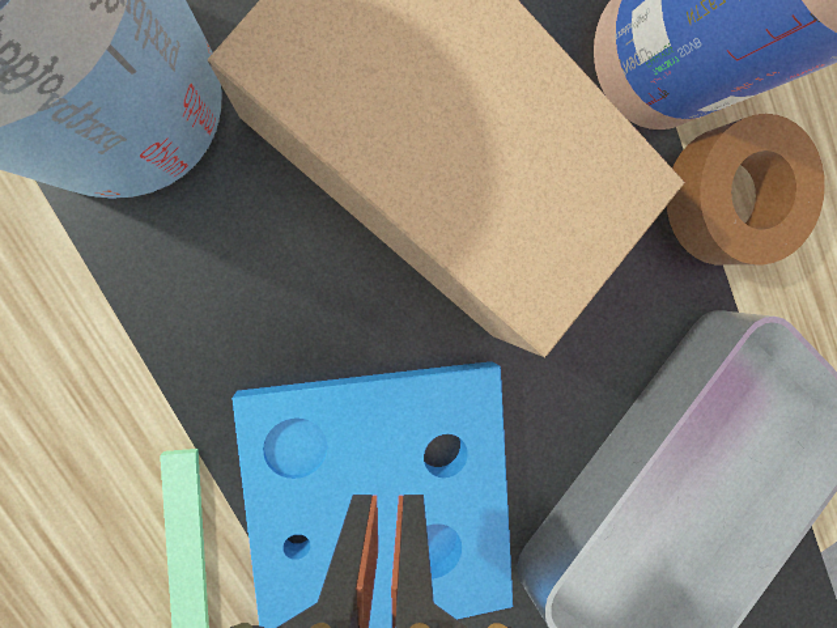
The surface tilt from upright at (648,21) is 0°.
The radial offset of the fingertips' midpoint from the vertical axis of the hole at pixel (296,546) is 0.042 m.
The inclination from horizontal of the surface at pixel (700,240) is 90°.
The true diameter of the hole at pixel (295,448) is 0.023 m.
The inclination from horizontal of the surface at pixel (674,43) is 90°.
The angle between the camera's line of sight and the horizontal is 78°.
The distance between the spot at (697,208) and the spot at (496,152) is 0.104 m.
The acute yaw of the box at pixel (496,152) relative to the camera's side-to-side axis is 40°.
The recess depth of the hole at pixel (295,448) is 0.003 m.
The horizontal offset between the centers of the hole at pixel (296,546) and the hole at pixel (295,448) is 0.039 m.
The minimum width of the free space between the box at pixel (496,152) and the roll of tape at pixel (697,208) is 0.032 m.
